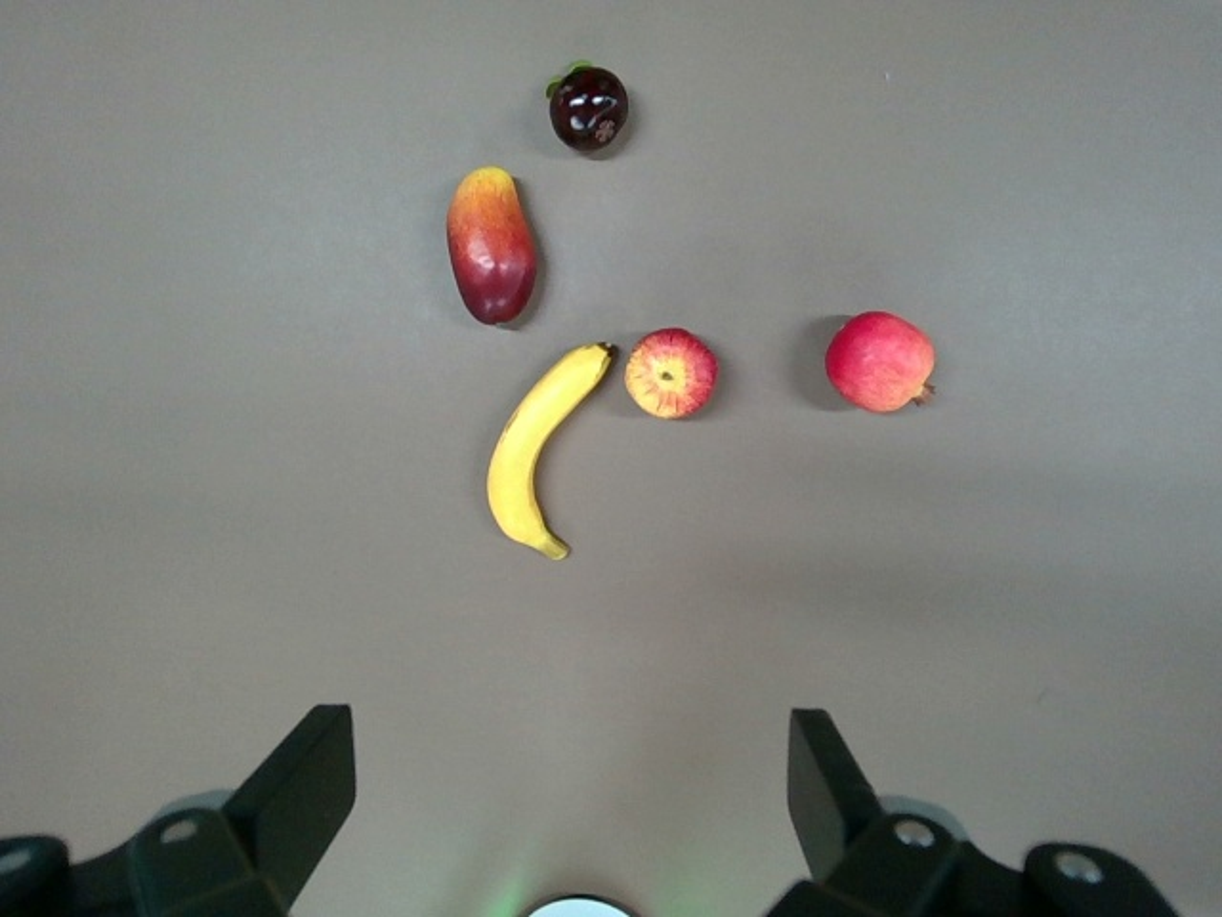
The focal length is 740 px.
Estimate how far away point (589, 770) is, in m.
0.70
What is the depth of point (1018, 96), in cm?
57.4
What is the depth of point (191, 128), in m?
0.63
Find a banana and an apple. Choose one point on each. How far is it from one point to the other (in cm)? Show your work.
Banana: pixel (537, 447), depth ≈ 62.3 cm
Apple: pixel (671, 373), depth ≈ 56.8 cm
Offset across the image ≈ 12.2 cm
Depth offset = 62.3 − 56.8 = 5.5 cm
Distance = √(offset across the image² + depth offset²) = √(12.2² + 5.5²) = 13.4 cm
